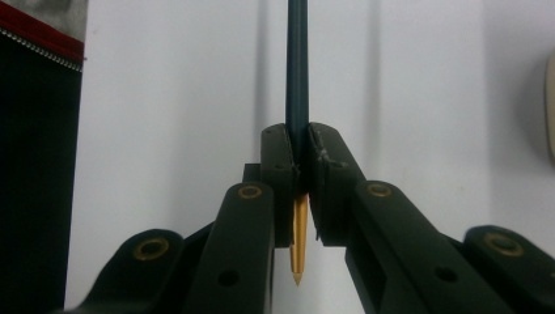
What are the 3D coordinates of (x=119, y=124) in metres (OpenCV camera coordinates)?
(-0.100, -0.020, 0.180)

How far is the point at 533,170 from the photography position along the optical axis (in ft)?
0.52

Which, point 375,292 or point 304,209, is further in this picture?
point 304,209

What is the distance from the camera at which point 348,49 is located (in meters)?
0.17

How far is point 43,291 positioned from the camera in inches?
6.95

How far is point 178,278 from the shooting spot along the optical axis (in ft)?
0.18

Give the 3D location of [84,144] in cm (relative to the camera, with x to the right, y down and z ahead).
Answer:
(-12.3, -0.8, 18.0)

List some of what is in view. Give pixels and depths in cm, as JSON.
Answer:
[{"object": "slim dark teal pencil", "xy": [296, 64], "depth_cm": 9.3}]

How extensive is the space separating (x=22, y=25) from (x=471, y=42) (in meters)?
0.28

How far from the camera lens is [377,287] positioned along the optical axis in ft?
0.20

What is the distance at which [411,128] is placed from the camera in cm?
16.7

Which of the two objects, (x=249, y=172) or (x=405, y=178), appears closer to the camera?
(x=249, y=172)

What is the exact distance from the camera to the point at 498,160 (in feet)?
0.53

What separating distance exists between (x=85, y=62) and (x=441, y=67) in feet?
0.74

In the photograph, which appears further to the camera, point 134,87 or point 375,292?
point 134,87

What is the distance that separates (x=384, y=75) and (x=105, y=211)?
189 millimetres

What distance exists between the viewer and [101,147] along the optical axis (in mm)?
179

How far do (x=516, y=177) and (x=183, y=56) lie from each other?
21.1 centimetres
